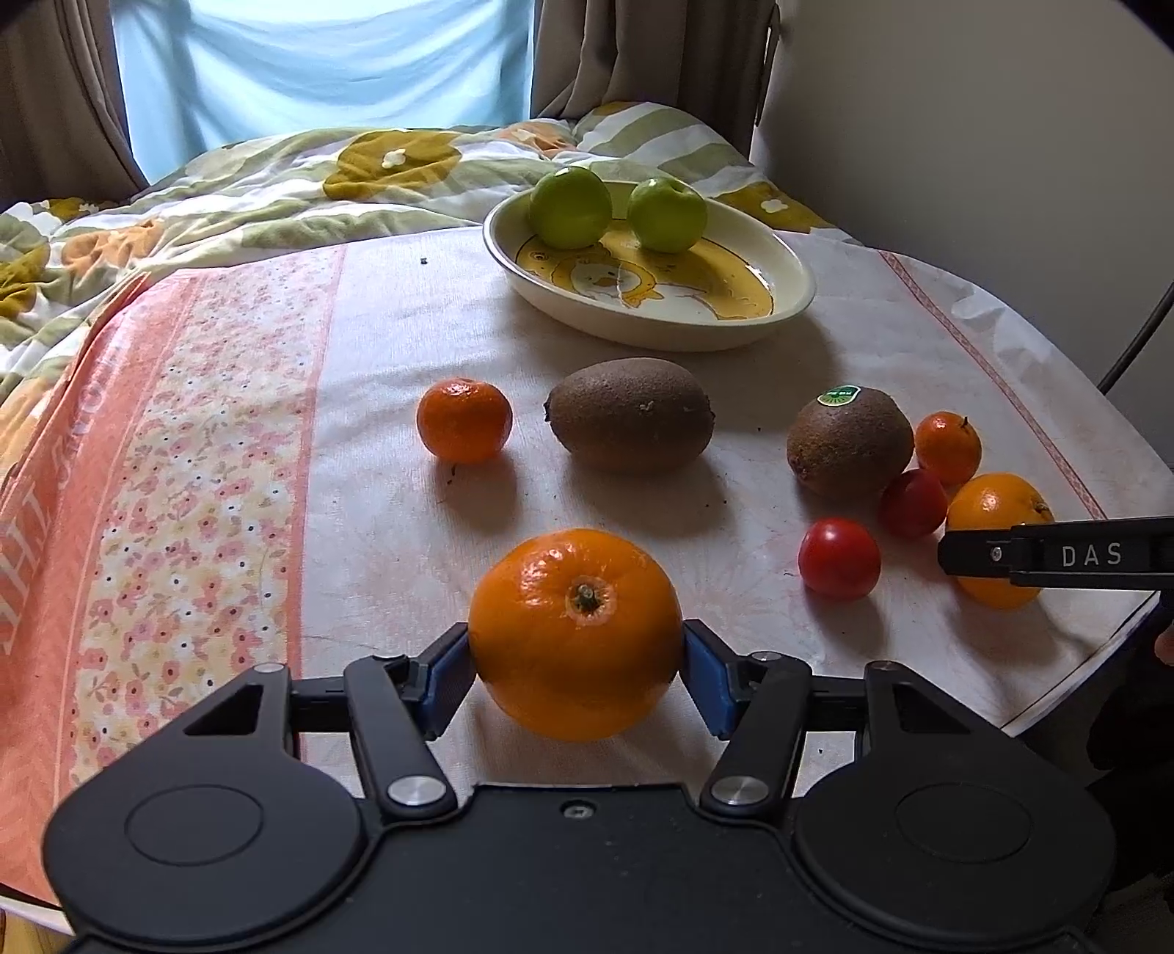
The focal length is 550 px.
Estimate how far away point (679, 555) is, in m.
0.203
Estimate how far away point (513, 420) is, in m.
0.239
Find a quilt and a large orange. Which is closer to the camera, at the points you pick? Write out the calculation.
Quilt: at (219, 197), depth ~ 76.5 cm
Large orange: at (575, 632), depth ~ 12.2 cm
Comparison: 12.2 < 76.5
Closer to the camera: large orange
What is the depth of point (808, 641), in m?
0.185
